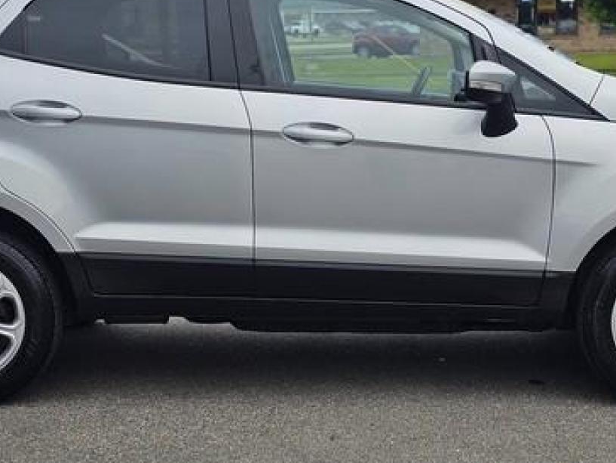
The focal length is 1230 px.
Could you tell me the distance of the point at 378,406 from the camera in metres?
5.35

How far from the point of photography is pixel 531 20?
56647mm

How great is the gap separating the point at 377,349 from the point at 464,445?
162 cm

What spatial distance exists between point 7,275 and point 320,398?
1.46 meters

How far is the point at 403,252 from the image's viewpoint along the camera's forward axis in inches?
202

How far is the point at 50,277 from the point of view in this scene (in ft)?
17.3

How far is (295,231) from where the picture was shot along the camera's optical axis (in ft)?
17.0

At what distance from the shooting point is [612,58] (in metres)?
49.0

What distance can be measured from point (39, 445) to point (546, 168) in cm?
233

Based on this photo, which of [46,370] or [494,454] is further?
[46,370]

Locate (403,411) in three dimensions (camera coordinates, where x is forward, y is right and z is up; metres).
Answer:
(5.28, 0.41, -0.77)

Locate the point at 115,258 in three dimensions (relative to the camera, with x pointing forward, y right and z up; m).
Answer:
(5.21, -0.81, -0.11)

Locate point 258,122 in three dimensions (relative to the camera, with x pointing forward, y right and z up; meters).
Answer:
(5.10, -0.21, 0.45)

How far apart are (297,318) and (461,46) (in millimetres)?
1356

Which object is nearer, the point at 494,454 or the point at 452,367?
the point at 494,454

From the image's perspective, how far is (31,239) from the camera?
5.33 meters

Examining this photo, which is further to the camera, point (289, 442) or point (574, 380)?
point (574, 380)

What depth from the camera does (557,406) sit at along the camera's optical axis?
17.4 ft

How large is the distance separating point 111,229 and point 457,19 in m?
1.72

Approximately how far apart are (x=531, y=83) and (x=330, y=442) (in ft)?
5.60

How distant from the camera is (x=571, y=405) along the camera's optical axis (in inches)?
210
